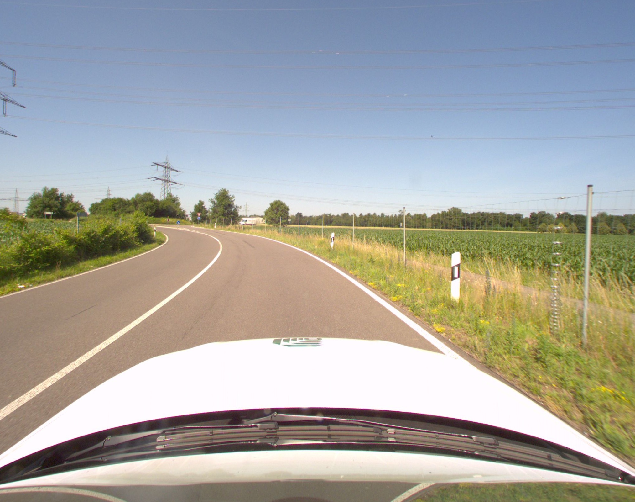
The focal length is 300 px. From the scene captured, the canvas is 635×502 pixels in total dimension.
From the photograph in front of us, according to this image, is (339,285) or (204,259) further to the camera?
(204,259)

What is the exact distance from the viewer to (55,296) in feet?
22.1

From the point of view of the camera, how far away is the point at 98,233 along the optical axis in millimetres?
14360

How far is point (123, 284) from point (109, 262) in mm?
5786

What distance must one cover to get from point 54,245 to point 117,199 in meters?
66.4

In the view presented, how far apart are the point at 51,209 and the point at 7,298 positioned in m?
90.9

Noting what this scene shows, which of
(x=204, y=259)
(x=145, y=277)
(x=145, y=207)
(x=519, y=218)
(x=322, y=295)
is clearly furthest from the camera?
(x=145, y=207)

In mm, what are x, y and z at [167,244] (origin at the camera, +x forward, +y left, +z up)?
(22581, 11629, 480)

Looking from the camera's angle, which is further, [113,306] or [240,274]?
[240,274]

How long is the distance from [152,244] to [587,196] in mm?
24557

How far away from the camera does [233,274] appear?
9.28 meters

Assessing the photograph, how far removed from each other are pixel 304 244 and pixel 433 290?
43.7 ft

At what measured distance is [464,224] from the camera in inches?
251

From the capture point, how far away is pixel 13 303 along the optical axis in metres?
6.24

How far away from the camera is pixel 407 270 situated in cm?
877

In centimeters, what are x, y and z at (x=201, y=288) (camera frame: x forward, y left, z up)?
(732, 284, -90)

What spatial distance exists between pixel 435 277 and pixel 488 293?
6.32ft

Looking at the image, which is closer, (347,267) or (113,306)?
(113,306)

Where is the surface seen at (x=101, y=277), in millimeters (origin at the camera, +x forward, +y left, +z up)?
(9258, 6875, -839)

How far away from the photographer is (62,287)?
25.5 feet

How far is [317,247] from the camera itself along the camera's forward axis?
16027mm

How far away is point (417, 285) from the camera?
23.4 ft

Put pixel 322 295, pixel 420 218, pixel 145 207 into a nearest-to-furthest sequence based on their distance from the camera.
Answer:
pixel 322 295
pixel 420 218
pixel 145 207
